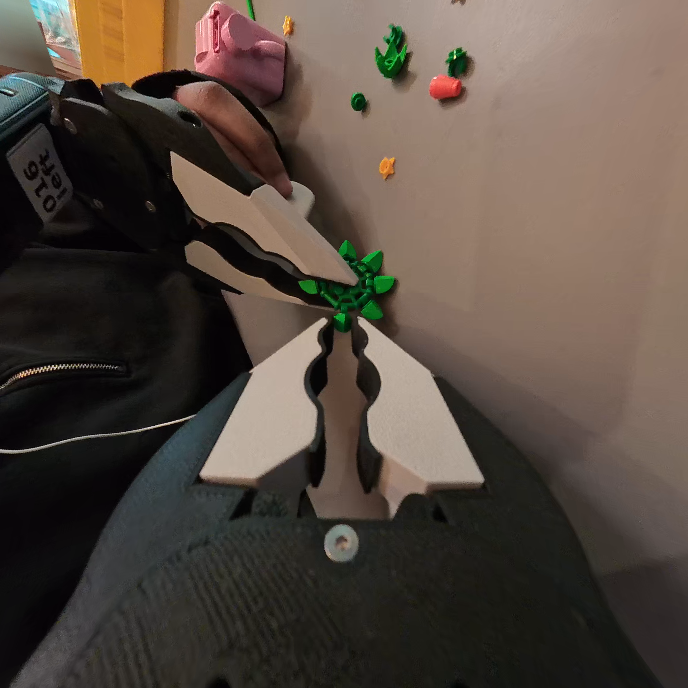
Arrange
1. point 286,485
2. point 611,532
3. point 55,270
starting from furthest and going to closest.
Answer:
point 55,270 > point 611,532 > point 286,485

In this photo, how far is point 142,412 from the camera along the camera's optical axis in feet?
0.91

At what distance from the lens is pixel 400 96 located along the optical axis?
13.8 centimetres

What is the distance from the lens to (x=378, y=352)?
4.13 inches

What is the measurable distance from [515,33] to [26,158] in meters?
0.20

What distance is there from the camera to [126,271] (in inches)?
13.59

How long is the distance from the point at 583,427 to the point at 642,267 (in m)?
0.05

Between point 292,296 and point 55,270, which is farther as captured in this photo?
point 55,270

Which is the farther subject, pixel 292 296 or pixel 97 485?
pixel 97 485

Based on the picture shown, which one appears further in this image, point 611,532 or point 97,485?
point 97,485

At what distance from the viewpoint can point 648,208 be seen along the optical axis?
0.08m

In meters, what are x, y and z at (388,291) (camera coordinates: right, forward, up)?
(0.025, 0.159, 0.029)

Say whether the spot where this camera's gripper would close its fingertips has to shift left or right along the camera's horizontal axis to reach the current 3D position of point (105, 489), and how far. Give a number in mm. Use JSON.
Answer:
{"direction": "left", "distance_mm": 198}

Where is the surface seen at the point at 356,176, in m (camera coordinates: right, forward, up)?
(0.007, 0.167, 0.096)

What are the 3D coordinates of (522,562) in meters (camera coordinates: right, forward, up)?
(0.032, 0.051, -0.039)

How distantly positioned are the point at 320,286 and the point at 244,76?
165mm

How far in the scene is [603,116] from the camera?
8.6cm

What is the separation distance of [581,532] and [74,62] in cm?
232.6

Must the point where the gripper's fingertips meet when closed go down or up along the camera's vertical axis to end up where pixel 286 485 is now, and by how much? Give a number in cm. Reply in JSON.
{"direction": "down", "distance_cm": 4.8}

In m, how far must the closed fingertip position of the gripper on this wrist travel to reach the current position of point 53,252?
0.36

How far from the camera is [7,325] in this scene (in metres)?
0.28

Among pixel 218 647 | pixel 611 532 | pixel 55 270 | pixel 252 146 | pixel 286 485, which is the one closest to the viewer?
pixel 218 647

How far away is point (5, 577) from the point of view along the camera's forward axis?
0.644ft

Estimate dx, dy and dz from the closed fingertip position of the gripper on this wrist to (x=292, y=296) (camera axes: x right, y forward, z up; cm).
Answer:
(-3.0, 1.6, 1.3)

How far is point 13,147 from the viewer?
122 millimetres

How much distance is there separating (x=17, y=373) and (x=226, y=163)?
290mm

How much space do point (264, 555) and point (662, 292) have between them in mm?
119
